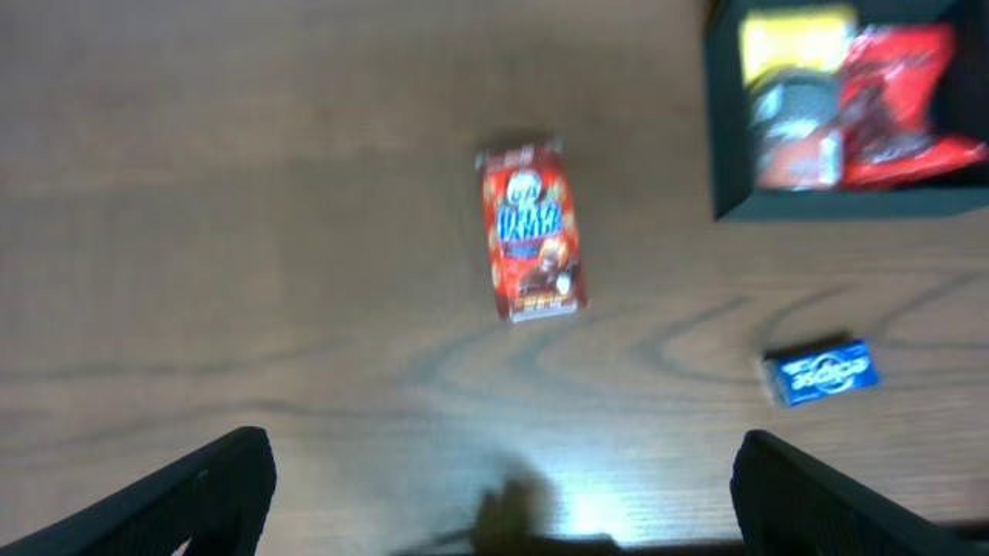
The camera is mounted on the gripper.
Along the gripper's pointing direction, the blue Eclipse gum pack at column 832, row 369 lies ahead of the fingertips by 0.26 meters.
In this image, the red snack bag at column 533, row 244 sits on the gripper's right.
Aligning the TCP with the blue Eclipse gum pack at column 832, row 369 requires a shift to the right.
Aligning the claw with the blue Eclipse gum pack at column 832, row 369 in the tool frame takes 0.28 meters to the right and 0.18 meters down.
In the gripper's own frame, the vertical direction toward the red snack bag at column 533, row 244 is down.
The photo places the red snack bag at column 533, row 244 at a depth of 0.42 meters.
